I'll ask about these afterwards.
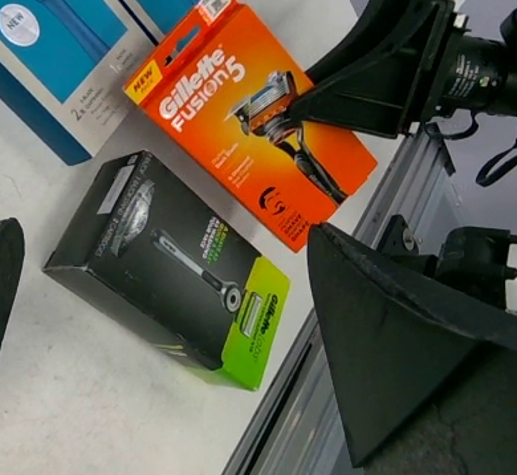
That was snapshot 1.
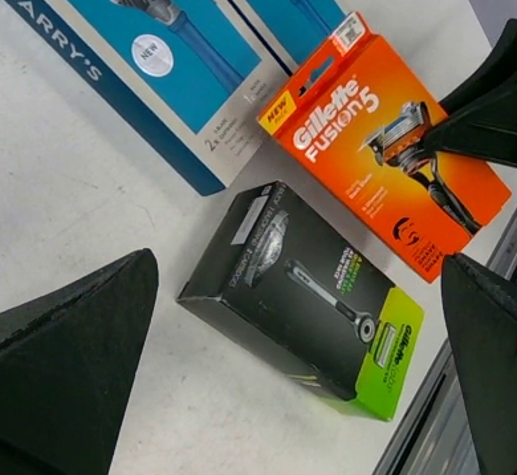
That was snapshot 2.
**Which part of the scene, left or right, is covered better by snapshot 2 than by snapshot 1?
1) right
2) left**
2

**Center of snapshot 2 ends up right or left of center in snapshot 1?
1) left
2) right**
1

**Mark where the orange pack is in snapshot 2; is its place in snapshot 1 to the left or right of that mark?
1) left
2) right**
1

